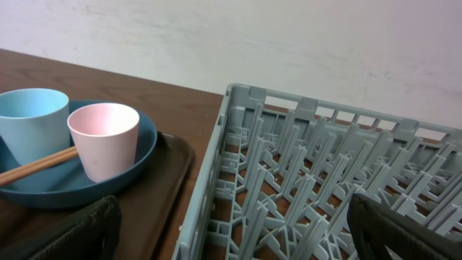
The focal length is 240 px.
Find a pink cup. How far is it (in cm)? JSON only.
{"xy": [103, 123], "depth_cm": 30.6}
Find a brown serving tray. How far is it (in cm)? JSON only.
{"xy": [146, 198], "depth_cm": 29.3}
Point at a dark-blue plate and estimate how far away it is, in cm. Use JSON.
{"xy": [69, 193], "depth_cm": 23.2}
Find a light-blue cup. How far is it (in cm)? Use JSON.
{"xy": [34, 107], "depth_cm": 29.9}
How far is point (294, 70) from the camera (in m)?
0.574
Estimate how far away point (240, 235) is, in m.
0.261
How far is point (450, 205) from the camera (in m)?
0.272
